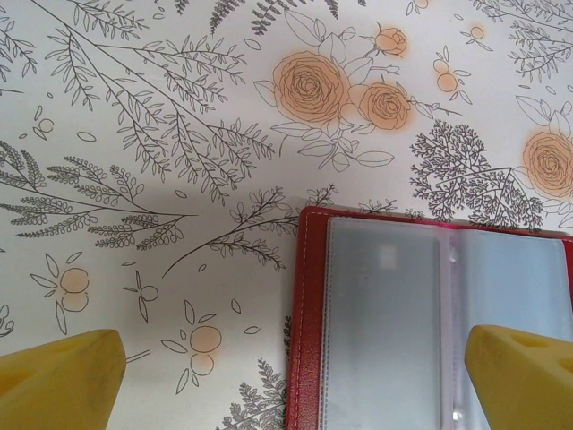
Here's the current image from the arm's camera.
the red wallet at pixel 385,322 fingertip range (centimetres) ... 7.9
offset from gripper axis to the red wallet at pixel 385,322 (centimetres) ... 4.2 right, then 4.1 down
